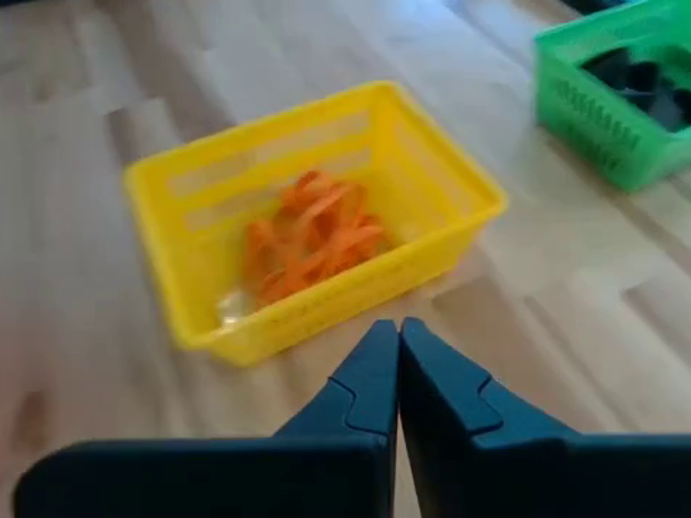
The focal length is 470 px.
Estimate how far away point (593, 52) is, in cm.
31.6
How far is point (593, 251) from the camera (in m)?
0.264
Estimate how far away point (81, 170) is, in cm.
31.2
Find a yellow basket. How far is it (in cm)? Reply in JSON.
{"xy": [321, 239], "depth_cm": 24.2}
